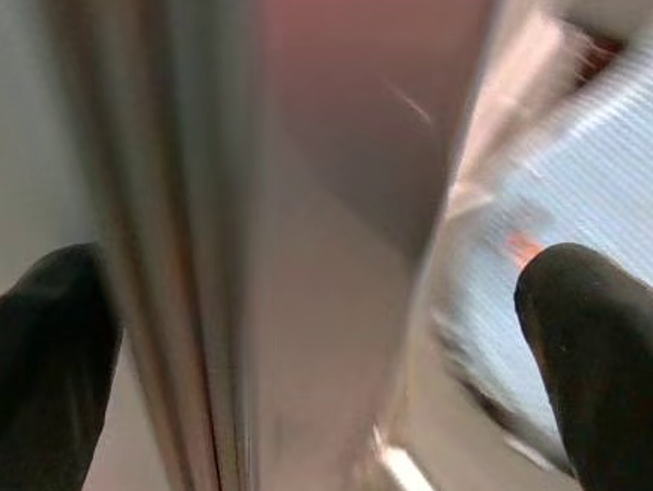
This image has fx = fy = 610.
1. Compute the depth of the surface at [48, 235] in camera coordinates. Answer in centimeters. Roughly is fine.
Approximately 9 centimeters.
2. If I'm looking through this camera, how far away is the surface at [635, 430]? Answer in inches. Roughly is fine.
The surface at [635, 430] sits about 3 inches away.
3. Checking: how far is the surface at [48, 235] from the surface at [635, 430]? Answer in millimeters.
Approximately 82 millimeters.
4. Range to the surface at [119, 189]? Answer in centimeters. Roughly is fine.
7 centimeters, roughly.
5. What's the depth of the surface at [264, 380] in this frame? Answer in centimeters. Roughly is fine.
Close to 10 centimeters.
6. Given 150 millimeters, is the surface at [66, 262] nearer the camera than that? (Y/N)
Y.
